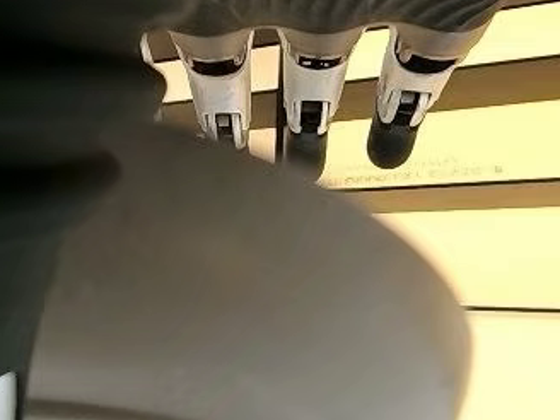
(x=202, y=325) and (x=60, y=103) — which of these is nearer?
(x=60, y=103)

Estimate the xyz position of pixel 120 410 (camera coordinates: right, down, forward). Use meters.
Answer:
(-0.035, 0.044, 0.111)

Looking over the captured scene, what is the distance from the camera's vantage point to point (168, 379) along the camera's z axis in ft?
0.352

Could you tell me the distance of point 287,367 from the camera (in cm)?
11.2

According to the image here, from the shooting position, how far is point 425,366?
0.128m

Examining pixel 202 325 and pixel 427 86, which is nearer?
pixel 202 325

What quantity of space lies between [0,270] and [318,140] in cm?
12.9

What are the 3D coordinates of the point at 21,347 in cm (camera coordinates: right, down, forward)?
(-3.3, 1.7, 6.5)

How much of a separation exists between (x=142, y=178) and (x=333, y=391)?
67mm

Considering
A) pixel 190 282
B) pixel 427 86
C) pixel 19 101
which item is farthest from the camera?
pixel 427 86

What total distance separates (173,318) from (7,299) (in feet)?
0.146

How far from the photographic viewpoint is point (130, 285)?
0.097m

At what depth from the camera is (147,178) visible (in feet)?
0.286

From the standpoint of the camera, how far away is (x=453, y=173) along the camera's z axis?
960mm

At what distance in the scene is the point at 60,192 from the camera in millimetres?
58

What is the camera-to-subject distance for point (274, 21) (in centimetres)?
9.9

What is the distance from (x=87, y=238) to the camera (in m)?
0.089

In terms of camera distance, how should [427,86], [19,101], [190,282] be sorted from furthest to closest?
[427,86]
[190,282]
[19,101]

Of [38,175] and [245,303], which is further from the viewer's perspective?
[245,303]

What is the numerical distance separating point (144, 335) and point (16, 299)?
0.044m

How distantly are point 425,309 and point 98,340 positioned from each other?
0.234 feet

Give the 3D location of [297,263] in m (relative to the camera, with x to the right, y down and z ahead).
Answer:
(0.003, 0.010, 0.100)
